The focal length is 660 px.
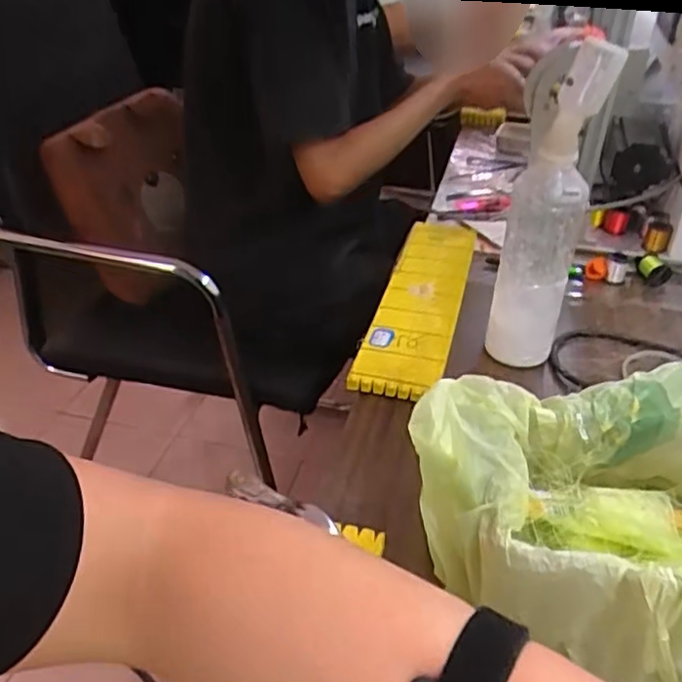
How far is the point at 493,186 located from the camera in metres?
1.056

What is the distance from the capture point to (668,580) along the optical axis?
323mm

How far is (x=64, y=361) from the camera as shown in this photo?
3.742 ft

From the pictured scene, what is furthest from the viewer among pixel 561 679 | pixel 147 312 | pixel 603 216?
pixel 147 312

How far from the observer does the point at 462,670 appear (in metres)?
0.225

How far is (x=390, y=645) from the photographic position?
232 mm

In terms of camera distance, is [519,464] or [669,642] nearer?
[669,642]

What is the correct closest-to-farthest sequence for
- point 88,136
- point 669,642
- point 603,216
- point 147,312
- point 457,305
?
point 669,642 → point 457,305 → point 603,216 → point 147,312 → point 88,136

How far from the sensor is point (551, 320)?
0.614 m

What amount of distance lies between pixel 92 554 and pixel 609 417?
316 millimetres

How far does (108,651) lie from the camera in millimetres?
260

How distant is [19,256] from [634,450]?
97.4cm

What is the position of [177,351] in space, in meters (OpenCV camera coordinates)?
(-0.267, 0.017, 1.075)

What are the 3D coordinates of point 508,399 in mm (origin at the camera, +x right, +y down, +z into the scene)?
(109, 39, 431)

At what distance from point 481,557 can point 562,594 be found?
0.150 ft

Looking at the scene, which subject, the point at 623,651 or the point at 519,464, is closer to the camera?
the point at 623,651

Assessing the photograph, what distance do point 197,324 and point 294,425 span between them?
25.0cm

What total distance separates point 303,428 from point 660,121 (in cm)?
71.0

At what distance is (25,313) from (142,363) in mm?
213

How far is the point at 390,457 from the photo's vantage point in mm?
541

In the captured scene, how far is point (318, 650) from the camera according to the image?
24.1cm

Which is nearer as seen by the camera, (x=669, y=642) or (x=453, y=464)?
(x=669, y=642)

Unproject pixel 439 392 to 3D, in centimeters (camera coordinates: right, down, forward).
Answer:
(6.3, 3.3, 42.1)
